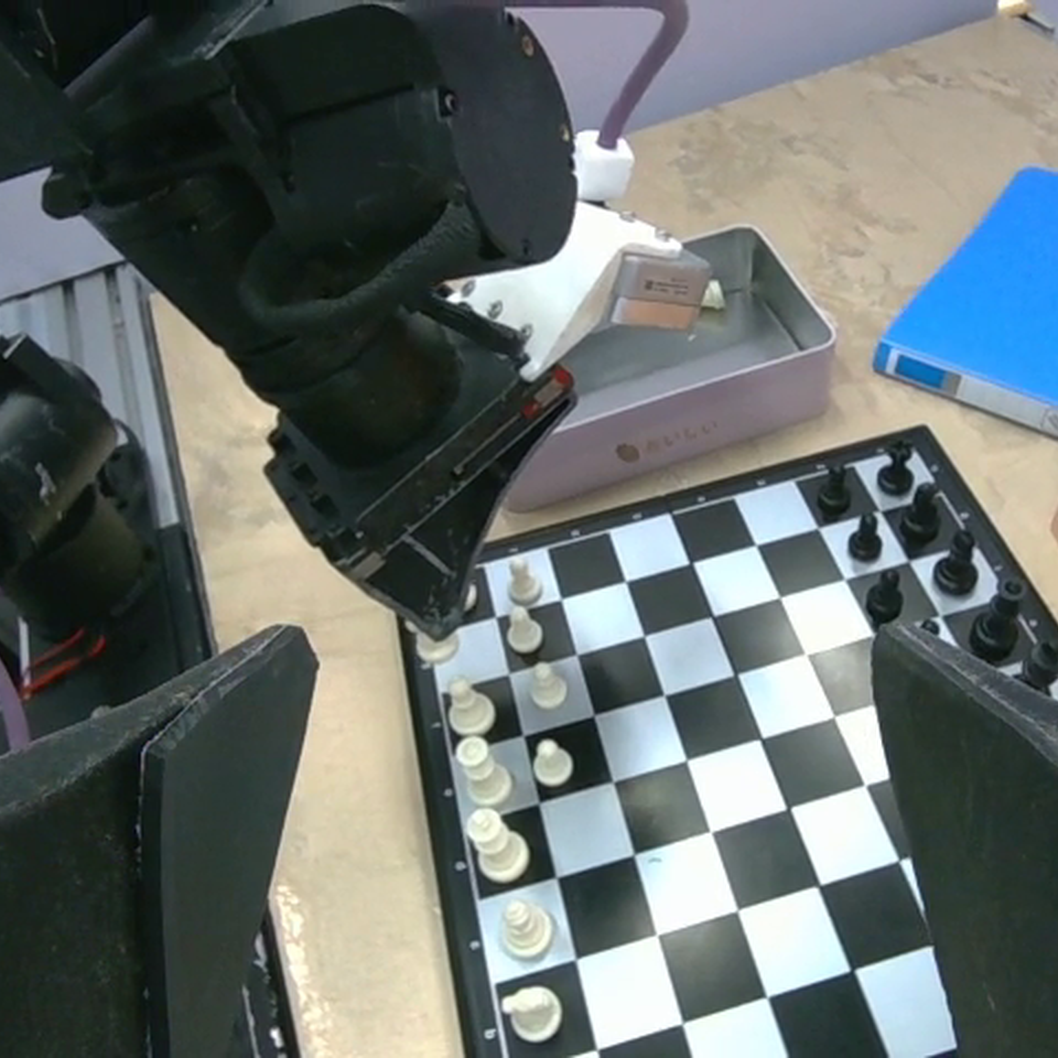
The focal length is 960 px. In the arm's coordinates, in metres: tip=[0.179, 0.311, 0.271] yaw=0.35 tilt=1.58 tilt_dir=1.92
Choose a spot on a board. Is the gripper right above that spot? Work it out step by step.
Board: pixel (750, 772)
Where the gripper would land: (675, 1020)
Gap right in the image ≈ 0.035 m
Gap up in the image ≈ 0.091 m
Image right, in the arm's axes = (cos(yaw), sin(yaw)) = (cos(0.35), sin(0.35)) = (0.939, 0.343)
Image up, in the arm's axes = (-sin(yaw), cos(yaw)) = (-0.343, 0.939)
Move = gap right * image right + gap up * image up = 0.035 * (0.939, 0.343) + 0.091 * (-0.343, 0.939) = (0.002, 0.097) m
New position = tip + move = (0.179, 0.311) + (0.002, 0.097) = (0.181, 0.408) m
Length of the move = sqrt(0.002^2 + 0.097^2) = 0.097 m
Lined up (within 0.02 m)? 0.097 >= 0.02, so no
